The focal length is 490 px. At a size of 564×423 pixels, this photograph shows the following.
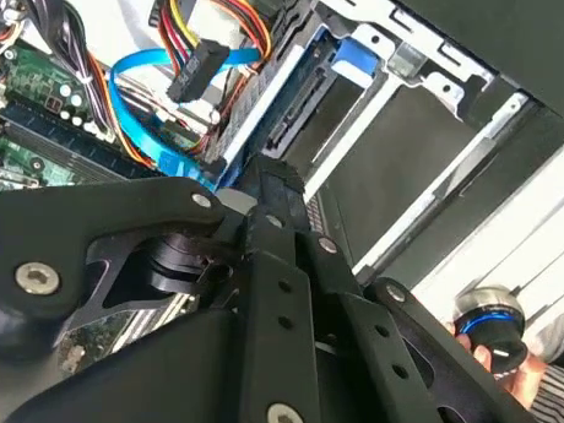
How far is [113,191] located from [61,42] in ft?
0.664

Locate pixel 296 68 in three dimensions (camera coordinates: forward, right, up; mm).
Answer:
(216, 6, 63)

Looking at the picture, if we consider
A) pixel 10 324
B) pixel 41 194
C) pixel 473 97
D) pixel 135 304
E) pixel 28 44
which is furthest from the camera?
pixel 28 44

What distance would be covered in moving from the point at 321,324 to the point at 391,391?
32 mm

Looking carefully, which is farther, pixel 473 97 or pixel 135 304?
pixel 473 97

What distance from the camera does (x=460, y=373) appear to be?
10.3 cm

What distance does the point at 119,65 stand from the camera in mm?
209

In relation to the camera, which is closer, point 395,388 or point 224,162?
point 395,388

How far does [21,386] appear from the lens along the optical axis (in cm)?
6.2

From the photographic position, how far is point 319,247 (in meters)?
0.130

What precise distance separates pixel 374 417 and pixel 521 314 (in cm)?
44.4

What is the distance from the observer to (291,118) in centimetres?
20.8

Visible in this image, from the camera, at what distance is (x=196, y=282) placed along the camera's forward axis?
0.358 ft

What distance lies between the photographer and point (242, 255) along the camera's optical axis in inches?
4.29

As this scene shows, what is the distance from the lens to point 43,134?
31.7 cm

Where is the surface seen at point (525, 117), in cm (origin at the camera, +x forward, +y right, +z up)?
(19.3, 9.2, 3.6)

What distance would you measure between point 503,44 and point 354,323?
0.424ft

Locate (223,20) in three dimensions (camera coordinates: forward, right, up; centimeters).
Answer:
(32.8, -4.0, 13.0)

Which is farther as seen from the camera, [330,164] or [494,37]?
[330,164]

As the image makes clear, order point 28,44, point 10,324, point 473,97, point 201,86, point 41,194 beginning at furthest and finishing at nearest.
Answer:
point 28,44 > point 473,97 > point 201,86 > point 41,194 > point 10,324

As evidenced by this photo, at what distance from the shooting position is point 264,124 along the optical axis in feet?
0.725

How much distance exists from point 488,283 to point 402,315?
39.1 centimetres
